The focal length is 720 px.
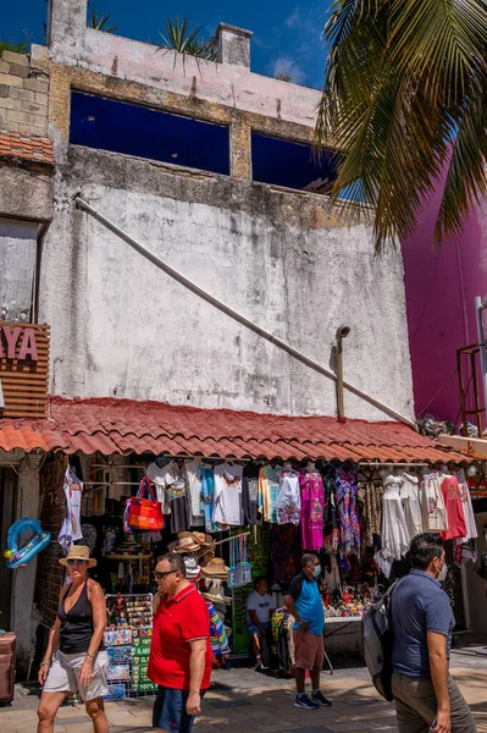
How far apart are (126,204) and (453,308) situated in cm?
757

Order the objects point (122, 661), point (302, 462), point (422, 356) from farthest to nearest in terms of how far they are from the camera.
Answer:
point (422, 356) → point (302, 462) → point (122, 661)

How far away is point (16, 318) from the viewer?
10742 millimetres

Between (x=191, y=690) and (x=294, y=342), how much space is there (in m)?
8.88

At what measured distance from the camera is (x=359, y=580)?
40.7ft

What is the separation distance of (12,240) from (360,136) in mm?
5681

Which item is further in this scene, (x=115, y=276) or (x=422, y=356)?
(x=422, y=356)

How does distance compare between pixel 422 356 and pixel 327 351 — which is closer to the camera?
pixel 327 351

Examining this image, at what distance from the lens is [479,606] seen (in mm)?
14703

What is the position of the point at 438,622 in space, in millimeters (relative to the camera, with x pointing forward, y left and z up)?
(4379, -1190, -1558)

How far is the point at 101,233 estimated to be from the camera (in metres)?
12.1

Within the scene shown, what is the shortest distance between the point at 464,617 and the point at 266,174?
10.3 metres

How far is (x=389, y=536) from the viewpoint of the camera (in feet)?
34.6

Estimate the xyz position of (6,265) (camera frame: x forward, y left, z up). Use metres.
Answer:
(10.88, 3.59, 1.53)

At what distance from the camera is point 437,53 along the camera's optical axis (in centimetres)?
698

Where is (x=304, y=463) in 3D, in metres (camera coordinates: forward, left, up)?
(10.94, -0.93, -1.48)

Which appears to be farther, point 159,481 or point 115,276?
point 115,276

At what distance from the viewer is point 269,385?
12734 millimetres

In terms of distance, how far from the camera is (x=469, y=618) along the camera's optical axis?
48.8 ft

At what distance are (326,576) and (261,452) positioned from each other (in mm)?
3111

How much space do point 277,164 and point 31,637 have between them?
34.0ft

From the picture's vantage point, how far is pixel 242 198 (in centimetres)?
1341

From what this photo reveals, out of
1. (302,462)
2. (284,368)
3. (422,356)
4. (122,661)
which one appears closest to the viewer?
(122,661)
